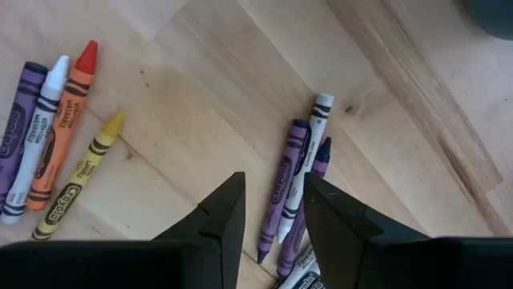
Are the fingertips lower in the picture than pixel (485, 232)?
No.

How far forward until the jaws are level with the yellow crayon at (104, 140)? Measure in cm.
The fingertips would draw level with the yellow crayon at (104, 140) after a forward move of 2.5 cm.

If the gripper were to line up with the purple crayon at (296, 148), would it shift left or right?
With respect to the fingers, the purple crayon at (296, 148) is located on the right.

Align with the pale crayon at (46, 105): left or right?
Relative to the gripper, the pale crayon at (46, 105) is on the left.

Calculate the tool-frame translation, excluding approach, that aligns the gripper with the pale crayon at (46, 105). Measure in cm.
To center the pale crayon at (46, 105) on the tool axis, the gripper moves 10.7 cm to the left and 3.0 cm up.

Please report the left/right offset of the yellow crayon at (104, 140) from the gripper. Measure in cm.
To line the gripper up with the yellow crayon at (104, 140), it needs to move 8.5 cm to the left.

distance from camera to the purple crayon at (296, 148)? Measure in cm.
From the viewpoint of this photo, the purple crayon at (296, 148) is 13.8 cm away.

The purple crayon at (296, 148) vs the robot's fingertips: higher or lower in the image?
In the image, the purple crayon at (296, 148) appears higher than the robot's fingertips.

